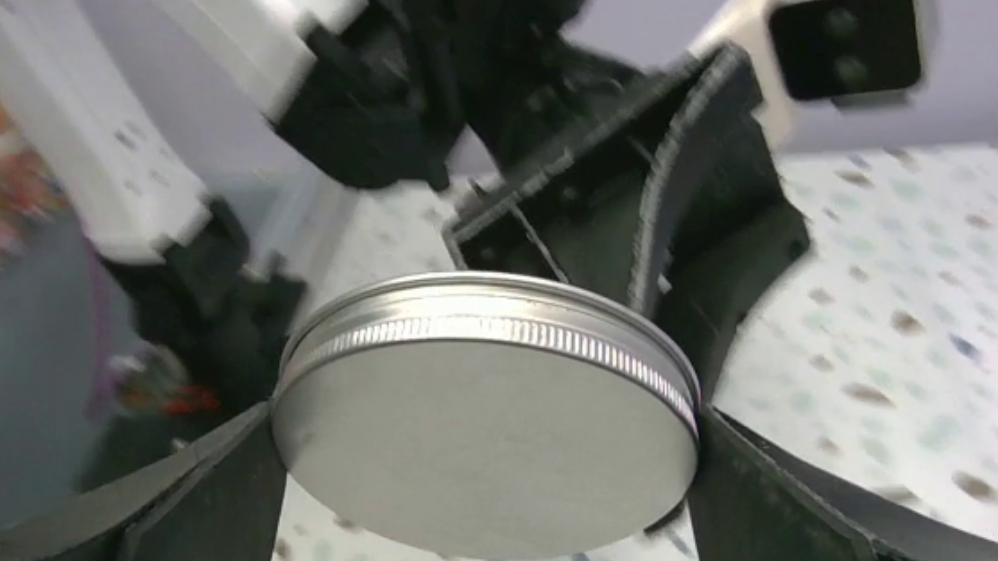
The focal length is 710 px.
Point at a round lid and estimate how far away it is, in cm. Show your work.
Location: (468, 414)
Endpoints: (275, 409), (694, 422)
Size in the image = √((694 - 275)² + (422 - 409)²) = 419 px
Physical size ≈ 7.4 cm
Depth = focal length · physical size / size in the image = 710 · 7.4 / 419 = 12.5 cm
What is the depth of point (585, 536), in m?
0.145
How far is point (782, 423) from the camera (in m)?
0.450
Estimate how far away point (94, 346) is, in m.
0.613
